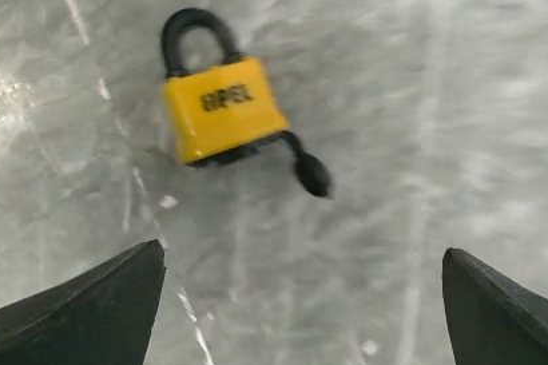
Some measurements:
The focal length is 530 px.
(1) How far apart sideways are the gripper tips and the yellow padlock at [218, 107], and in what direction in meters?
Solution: left: 0.039 m
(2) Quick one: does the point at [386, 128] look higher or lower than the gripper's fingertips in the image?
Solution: higher
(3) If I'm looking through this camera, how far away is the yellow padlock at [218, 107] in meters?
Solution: 0.220 m
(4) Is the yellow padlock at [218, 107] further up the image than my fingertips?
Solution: yes
